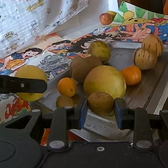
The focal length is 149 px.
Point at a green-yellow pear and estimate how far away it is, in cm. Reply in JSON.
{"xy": [100, 50], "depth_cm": 31.3}
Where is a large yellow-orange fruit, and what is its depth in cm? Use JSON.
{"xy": [104, 81], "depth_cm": 19.9}
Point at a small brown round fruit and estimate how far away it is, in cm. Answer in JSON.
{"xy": [100, 103], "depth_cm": 12.1}
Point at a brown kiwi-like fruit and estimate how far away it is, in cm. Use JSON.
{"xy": [84, 68], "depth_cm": 25.7}
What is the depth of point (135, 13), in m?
0.69
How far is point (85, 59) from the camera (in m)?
0.26
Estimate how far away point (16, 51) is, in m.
0.48
